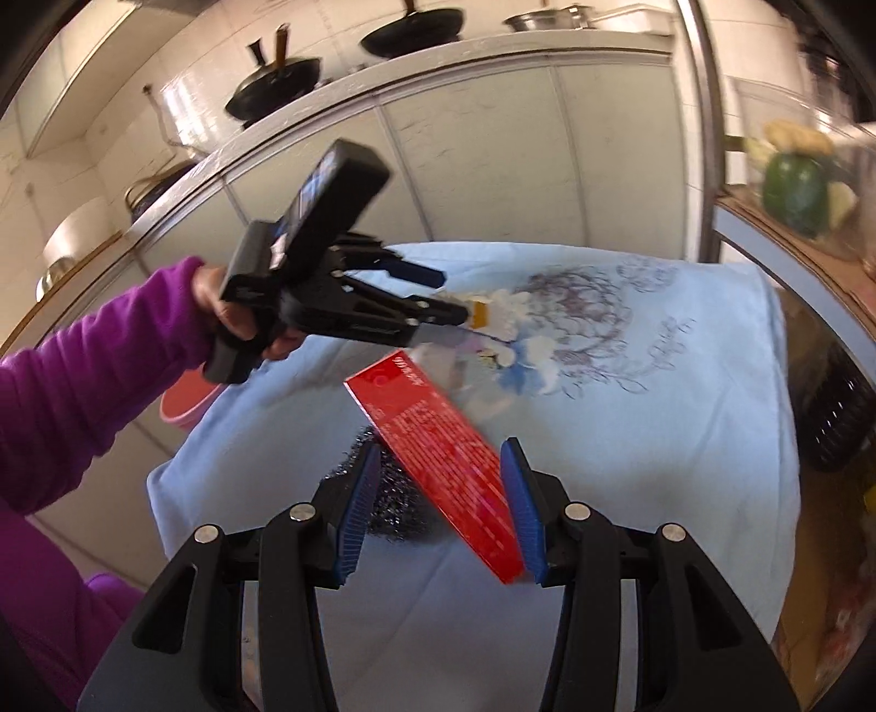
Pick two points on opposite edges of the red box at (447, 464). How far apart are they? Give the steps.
Actual size ~ 3.9 cm
Edge pixels: (421, 487), (481, 437)
Apparent size = sqrt((481 - 421)**2 + (487 - 437)**2) = 78 px
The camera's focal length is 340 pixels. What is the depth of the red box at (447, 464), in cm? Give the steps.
Distance from the camera = focal length * actual size / apparent size = 340 * 3.9 / 78 = 17.0 cm
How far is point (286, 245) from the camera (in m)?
0.167
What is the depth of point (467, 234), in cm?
77.6
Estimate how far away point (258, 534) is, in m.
0.071
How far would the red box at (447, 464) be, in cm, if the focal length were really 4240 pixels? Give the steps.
Distance from the camera = focal length * actual size / apparent size = 4240 * 3.9 / 78 = 212.0 cm
